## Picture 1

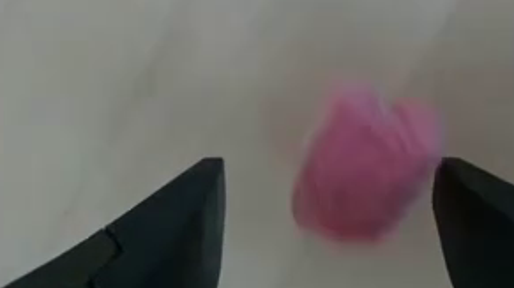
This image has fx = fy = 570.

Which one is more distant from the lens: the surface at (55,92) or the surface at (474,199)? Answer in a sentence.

Of the surface at (55,92) and the surface at (474,199), the one with the larger depth is the surface at (55,92).

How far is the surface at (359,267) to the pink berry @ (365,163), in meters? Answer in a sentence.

The Euclidean distance from the surface at (359,267) to the pink berry @ (365,163) measures 0.020 m.

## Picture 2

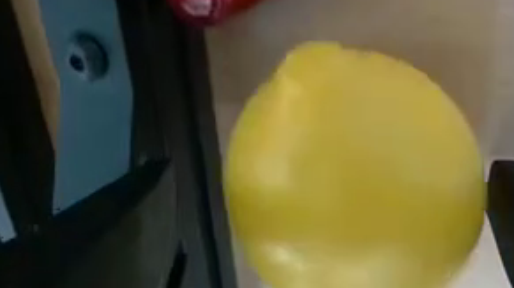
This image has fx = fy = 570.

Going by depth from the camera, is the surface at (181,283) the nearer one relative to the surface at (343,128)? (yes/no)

No.

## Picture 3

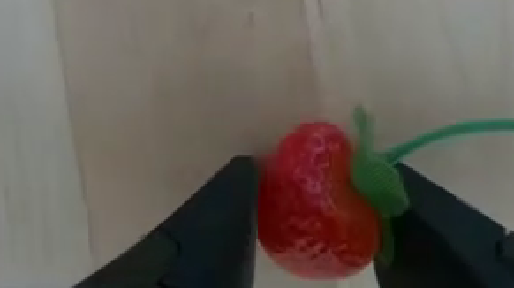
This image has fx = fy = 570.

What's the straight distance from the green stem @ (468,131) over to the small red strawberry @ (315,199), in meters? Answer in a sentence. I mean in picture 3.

Measured in 3D, the distance from the green stem @ (468,131) to the small red strawberry @ (315,199) is 0.030 m.

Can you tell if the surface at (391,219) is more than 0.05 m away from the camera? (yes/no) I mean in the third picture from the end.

Yes.

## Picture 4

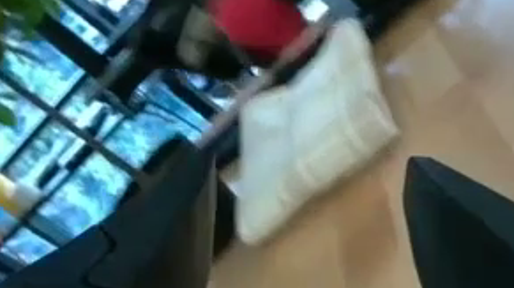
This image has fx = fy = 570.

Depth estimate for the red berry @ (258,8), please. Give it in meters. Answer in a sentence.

In this image, the depth of the red berry @ (258,8) is roughly 0.164 m.

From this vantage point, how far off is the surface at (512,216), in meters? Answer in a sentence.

Along the camera's viewing axis, the surface at (512,216) is 0.080 m out.

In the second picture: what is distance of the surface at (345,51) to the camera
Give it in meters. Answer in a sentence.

The range from the camera to the surface at (345,51) is 0.097 m.

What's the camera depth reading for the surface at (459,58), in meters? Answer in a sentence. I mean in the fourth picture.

From where the picture was taken, the surface at (459,58) is about 0.462 m away.

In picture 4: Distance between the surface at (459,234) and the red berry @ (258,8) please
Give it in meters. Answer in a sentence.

Going straight from the surface at (459,234) to the red berry @ (258,8) covers 0.100 m.

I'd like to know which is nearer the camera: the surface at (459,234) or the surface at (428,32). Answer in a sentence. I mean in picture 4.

The nearer to the camera, of the surface at (459,234) and the surface at (428,32), is the surface at (459,234).

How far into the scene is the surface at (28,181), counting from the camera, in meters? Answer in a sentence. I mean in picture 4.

The surface at (28,181) is at a depth of 2.181 m.

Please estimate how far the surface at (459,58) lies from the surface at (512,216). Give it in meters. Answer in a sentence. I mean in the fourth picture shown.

The straight-line distance between the surface at (459,58) and the surface at (512,216) is 0.412 m.

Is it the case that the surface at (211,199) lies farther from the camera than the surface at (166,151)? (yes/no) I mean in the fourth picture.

No.

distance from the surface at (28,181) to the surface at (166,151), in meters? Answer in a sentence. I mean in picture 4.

The direct distance between the surface at (28,181) and the surface at (166,151) works out to 1.749 m.

